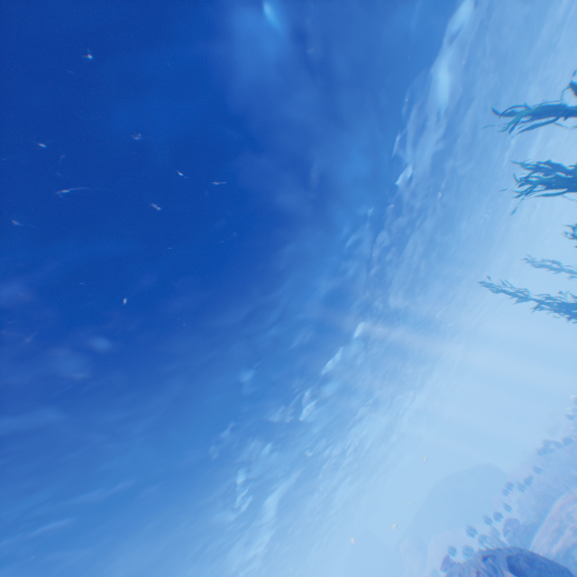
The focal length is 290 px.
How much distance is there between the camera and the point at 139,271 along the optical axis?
25.7 feet

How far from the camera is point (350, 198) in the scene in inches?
479

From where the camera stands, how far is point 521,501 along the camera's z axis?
22.6 metres

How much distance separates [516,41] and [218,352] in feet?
71.8

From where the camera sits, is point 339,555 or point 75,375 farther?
point 339,555

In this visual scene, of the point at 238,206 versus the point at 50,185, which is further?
the point at 238,206

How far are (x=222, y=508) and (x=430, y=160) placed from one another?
2229cm

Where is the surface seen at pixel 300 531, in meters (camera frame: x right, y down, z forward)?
(1.24, 24.84, 29.50)

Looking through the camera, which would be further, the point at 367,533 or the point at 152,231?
the point at 367,533

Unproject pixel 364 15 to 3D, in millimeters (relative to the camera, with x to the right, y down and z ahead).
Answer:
(2348, -8404, 8891)

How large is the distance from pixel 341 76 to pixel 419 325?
21.7m

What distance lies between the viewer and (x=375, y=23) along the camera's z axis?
927 cm

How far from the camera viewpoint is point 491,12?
42.3 ft

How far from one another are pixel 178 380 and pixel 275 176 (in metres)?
7.83

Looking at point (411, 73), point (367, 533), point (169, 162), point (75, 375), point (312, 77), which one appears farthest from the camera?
point (367, 533)

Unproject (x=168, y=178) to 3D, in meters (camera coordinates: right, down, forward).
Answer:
(-3.04, -2.79, 7.29)

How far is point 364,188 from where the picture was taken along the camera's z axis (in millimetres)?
12484

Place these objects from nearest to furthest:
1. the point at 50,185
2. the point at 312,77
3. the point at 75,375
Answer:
1. the point at 50,185
2. the point at 75,375
3. the point at 312,77

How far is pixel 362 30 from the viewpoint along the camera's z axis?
29.7 ft

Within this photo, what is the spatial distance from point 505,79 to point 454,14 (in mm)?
7607

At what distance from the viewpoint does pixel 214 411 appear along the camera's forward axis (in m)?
12.4

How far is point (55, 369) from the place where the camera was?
752 cm

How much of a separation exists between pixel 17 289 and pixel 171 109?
17.4ft
